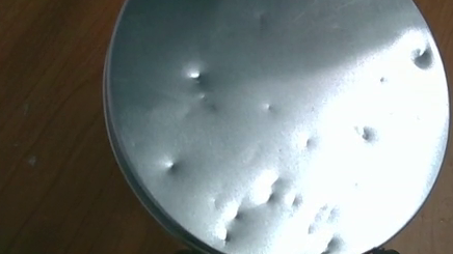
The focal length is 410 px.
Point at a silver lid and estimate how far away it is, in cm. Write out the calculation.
Pixel: (276, 101)
Endpoints: (105, 95), (447, 95)
Apparent span = 447 - 105 = 342 px
Physical span ~ 8.1 cm
Distance from the camera = focal length * physical span / apparent span = 410 * 8.1 / 342 = 9.7 cm
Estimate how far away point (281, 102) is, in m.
0.090
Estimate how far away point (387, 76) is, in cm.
10.0
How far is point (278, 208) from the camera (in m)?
0.085
